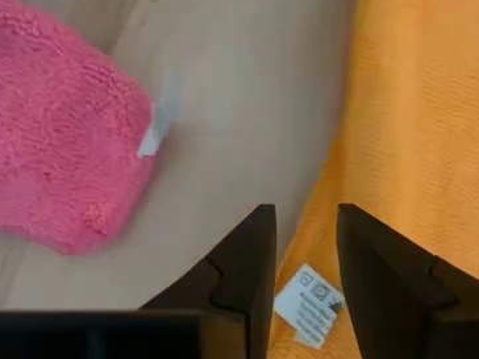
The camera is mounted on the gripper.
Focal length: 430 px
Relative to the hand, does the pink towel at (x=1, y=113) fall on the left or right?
Left.
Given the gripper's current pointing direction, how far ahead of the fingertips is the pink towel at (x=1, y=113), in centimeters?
4.2 centimeters.
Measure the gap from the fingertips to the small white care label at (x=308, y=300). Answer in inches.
2.4 inches.
